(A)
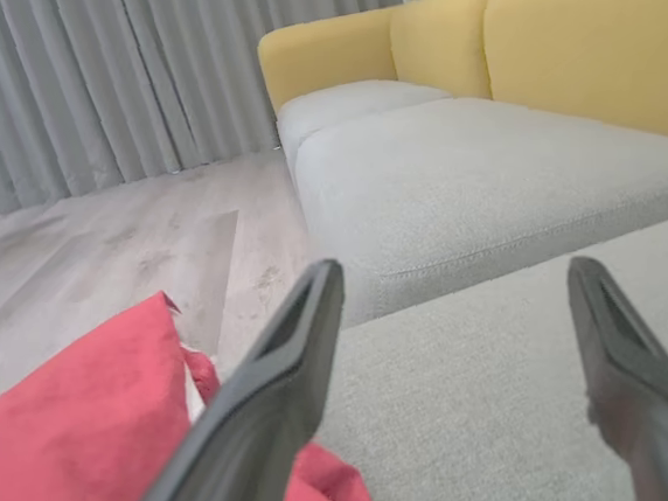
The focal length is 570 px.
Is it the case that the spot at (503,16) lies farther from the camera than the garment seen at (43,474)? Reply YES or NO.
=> YES
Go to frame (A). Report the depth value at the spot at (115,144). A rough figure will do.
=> 3.6 m
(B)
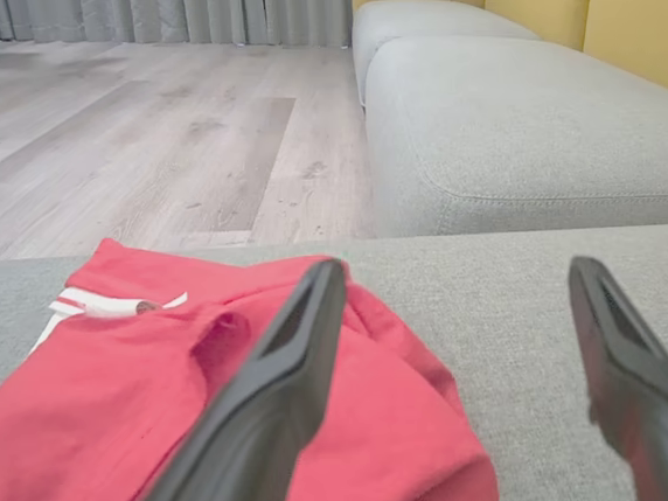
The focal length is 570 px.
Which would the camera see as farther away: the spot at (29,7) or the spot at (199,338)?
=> the spot at (29,7)
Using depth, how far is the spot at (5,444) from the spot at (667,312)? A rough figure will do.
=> 0.3 m
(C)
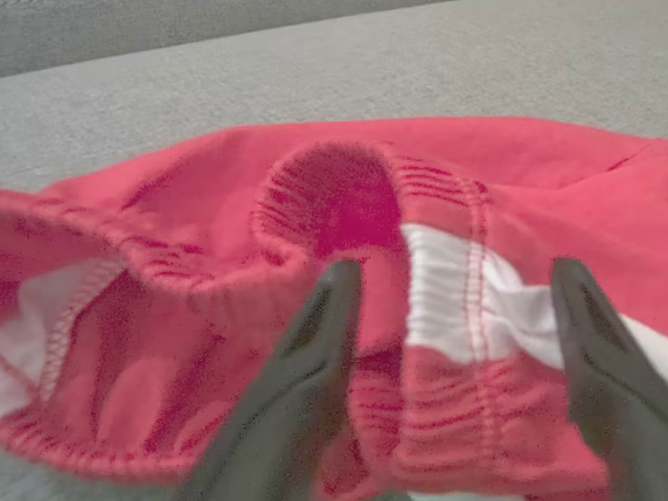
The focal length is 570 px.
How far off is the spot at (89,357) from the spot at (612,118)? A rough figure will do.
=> 0.2 m
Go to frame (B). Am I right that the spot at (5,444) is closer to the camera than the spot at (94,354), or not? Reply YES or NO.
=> YES
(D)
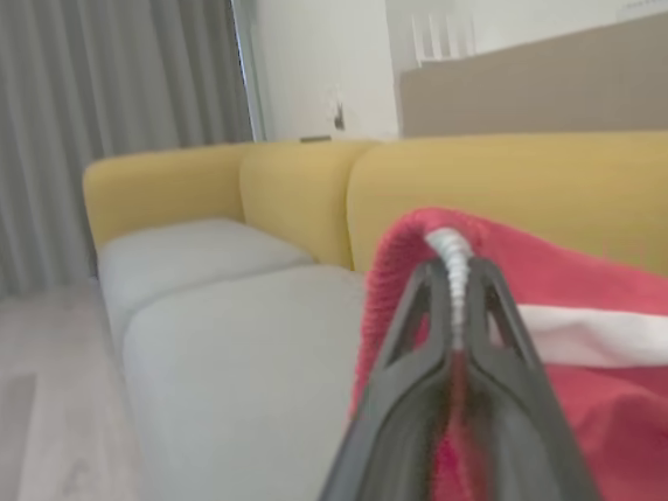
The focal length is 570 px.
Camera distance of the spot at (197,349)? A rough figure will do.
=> 1.1 m
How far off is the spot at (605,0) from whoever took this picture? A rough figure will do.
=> 1.3 m
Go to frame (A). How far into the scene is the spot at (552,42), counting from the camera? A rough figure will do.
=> 1.2 m
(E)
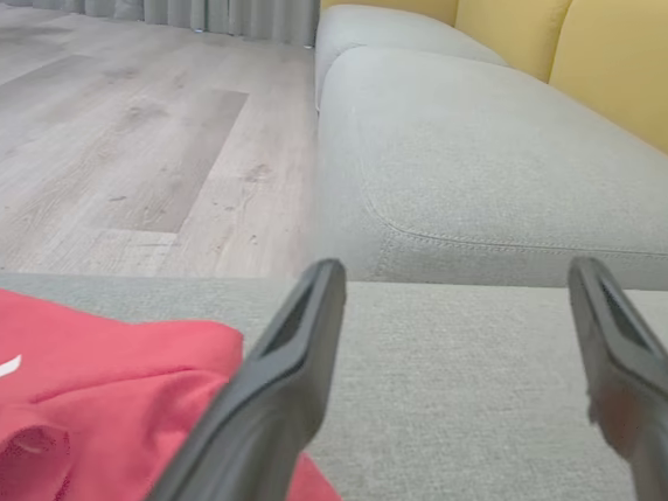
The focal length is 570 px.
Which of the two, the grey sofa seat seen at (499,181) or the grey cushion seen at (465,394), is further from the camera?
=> the grey sofa seat
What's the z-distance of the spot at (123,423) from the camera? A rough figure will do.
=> 0.2 m
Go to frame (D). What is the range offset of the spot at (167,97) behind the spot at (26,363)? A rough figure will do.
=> 1.2 m
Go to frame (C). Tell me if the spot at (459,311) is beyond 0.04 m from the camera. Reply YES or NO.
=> YES
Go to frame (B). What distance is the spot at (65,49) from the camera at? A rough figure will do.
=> 3.3 m
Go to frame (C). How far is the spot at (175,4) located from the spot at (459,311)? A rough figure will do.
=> 0.4 m
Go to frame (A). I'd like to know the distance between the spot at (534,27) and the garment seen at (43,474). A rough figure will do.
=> 1.3 m
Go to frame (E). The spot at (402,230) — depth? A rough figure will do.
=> 0.6 m
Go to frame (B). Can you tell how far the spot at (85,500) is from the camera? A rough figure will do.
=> 0.2 m
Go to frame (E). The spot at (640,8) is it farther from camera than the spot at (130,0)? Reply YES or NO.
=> NO
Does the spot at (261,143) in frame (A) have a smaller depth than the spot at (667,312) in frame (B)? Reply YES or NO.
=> NO
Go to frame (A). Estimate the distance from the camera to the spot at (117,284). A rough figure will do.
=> 1.9 m
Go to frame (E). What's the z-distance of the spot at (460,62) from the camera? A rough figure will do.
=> 1.3 m
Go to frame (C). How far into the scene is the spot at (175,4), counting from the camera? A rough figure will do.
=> 0.4 m
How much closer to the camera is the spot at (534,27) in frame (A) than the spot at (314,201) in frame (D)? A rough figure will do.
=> 0.6 m
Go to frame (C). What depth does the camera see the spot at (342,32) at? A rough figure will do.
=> 0.3 m
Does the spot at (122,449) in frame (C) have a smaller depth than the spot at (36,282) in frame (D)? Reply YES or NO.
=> YES
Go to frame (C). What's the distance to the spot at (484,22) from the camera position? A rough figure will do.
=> 0.3 m
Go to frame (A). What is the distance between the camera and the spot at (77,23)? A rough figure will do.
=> 3.4 m
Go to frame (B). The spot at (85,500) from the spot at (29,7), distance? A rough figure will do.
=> 3.9 m
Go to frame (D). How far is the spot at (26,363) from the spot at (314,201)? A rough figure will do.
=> 1.2 m
